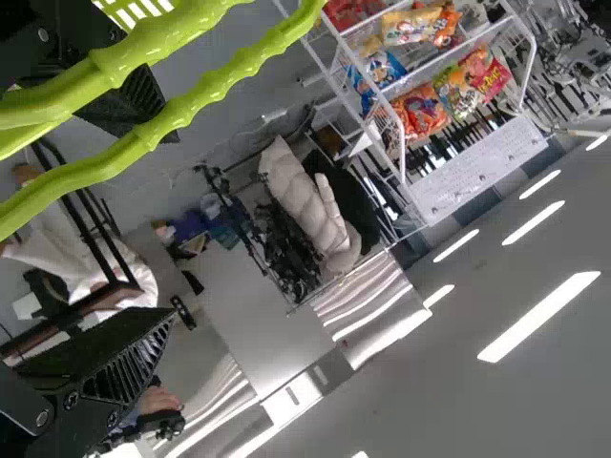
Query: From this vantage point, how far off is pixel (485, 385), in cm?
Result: around 275 centimeters
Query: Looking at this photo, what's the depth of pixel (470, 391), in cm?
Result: around 280 centimeters
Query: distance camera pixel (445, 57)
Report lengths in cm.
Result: around 146 centimeters
